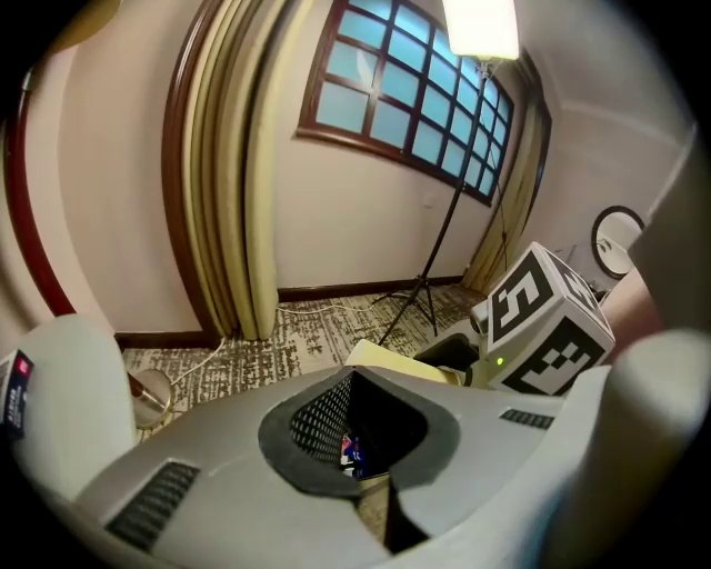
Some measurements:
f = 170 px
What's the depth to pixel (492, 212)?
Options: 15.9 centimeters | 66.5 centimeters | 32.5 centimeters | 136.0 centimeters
136.0 centimeters
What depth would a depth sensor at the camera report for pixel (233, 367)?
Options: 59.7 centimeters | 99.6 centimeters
59.7 centimeters
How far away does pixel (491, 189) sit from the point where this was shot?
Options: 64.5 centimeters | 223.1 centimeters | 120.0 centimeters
120.0 centimeters
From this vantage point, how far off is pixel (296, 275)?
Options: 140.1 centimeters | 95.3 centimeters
95.3 centimeters
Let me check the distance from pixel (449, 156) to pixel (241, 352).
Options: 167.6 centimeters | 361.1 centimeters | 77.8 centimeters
167.6 centimeters
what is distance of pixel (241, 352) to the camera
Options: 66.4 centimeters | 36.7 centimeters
66.4 centimeters
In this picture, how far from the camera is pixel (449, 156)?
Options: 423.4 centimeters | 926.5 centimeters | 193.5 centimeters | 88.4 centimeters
88.4 centimeters
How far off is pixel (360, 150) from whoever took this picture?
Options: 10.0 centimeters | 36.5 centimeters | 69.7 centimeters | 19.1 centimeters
69.7 centimeters
